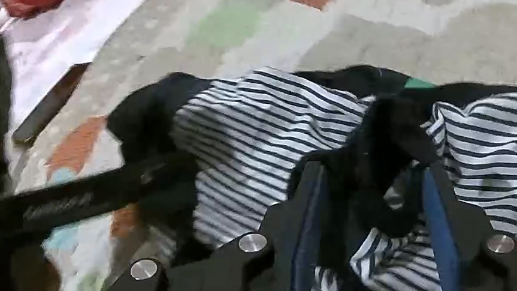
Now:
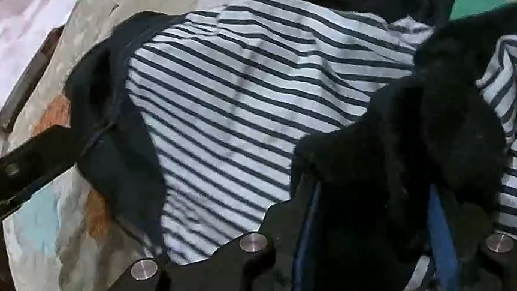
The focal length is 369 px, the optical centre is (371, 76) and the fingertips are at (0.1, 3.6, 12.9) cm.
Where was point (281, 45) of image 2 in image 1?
[284, 108]
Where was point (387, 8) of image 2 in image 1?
[358, 87]
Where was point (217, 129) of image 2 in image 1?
[236, 163]
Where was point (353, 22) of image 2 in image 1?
[334, 96]
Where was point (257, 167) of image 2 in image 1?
[264, 188]
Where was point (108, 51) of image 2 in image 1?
[156, 105]
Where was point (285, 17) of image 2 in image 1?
[287, 88]
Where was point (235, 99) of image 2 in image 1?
[251, 139]
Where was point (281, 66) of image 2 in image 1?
[284, 123]
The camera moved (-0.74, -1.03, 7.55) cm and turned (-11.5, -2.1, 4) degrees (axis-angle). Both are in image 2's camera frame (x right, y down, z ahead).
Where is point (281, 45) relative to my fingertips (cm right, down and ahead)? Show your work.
Same point in image 1: (284, 108)
Lens distortion: small
Corrected for the turn = (284, 108) rotated by (11.5, 2.1, -4) degrees = (298, 39)
Parallax in x = 298 - 281 = 17 px
Pixels from centre = 298 - 371 = -73 px
Depth = (focal length × move right - pixels from centre × move ahead) / parallax = (369 × (-0.74) - (-73) × 7.55) / 17 = (-273.06 - (-551.15)) / 17 = 278.09 / 17 = 16.4 cm
Right of the camera = (x - centre x) × depth / focal length = (281 - 371) × 16.4 / 369 = -4.0 cm
Down from the camera = (y - centre y) × depth / focal length = (45 - 76) × 16.4 / 369 = -1.4 cm
From the fingertips = (right, down, depth) - fingertips = (-4.0, -1.4, 16.4) - (0.1, 3.6, 12.9) = (-4.1, -5.0, 3.5) cm
Is that point where the fingertips would close? no
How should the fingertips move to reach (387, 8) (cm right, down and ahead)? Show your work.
Same point in image 1: (358, 87)
Lens distortion: small
Corrected for the turn = (358, 87) rotated by (11.5, 2.1, -4) degrees = (370, 13)
Parallax in x = 370 - 387 = -17 px
Pixels from centre = 370 - 371 = -1 px
Depth = (focal length × move right - pixels from centre × move ahead) / parallax = (369 × (-0.74) - (-1) × 7.55) / (-17) = (-273.06 - (-7.55)) / (-17) = -265.51 / (-17) = 15.6 cm
Right of the camera = (x - centre x) × depth / focal length = (387 - 371) × 15.6 / 369 = 0.7 cm
Down from the camera = (y - centre y) × depth / focal length = (8 - 76) × 15.6 / 369 = -2.9 cm
From the fingertips = (right, down, depth) - fingertips = (0.7, -2.9, 15.6) - (0.1, 3.6, 12.9) = (0.6, -6.5, 2.7) cm
Is that point where the fingertips would close? no
